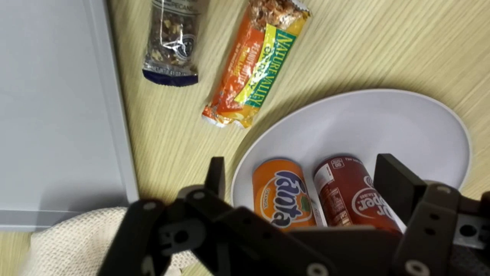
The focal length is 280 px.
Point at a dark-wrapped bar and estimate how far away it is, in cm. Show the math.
Location: (174, 42)
Opposite edges: (148, 42), (195, 43)
Span in the image = sqrt((195 - 148)^2 + (43 - 42)^2) = 47 px
Physical span: about 3.6 cm
Distance from the camera = focal length * physical span / span in the image = 280 * 3.6 / 47 = 21.4 cm
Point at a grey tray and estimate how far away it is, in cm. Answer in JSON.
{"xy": [57, 96], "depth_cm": 24.7}
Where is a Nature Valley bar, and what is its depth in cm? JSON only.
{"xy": [257, 69], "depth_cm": 21.7}
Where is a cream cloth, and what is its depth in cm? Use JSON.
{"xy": [76, 245], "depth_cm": 29.4}
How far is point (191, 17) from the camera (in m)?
0.201
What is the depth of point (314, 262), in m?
0.071
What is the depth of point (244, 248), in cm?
8.4
